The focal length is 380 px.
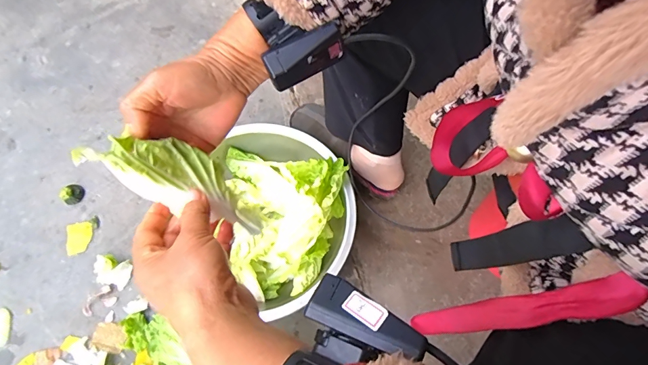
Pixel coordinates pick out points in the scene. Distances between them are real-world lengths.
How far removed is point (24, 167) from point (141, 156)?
0.690 m

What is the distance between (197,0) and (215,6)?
58 millimetres

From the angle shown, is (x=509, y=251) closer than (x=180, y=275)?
No

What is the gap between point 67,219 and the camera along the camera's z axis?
2.437ft

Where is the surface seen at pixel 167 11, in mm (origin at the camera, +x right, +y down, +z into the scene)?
(-402, -441, 972)

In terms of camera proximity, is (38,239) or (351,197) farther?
(38,239)

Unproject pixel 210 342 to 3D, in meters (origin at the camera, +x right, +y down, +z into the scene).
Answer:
(-0.064, 0.091, 0.217)

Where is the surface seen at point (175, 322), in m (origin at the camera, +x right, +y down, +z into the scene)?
(-0.090, 0.085, 0.229)

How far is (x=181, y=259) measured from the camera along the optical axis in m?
0.248

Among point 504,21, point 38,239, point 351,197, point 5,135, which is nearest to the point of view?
point 504,21

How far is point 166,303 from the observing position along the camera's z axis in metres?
0.236

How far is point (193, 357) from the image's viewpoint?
21.6 centimetres

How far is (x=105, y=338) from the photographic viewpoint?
0.650 metres

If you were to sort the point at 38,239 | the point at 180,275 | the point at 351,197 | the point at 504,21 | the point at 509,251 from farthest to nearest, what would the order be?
the point at 38,239
the point at 351,197
the point at 509,251
the point at 180,275
the point at 504,21

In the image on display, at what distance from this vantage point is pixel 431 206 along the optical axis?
2.395ft

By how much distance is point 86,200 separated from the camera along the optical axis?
2.503 feet

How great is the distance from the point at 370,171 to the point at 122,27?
2.433 feet

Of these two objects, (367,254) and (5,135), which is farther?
(5,135)

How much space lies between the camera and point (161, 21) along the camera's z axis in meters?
0.959

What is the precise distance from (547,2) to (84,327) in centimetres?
78.0

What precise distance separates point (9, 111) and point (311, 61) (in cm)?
87.4

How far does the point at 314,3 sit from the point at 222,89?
105 millimetres

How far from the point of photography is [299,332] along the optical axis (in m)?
0.662
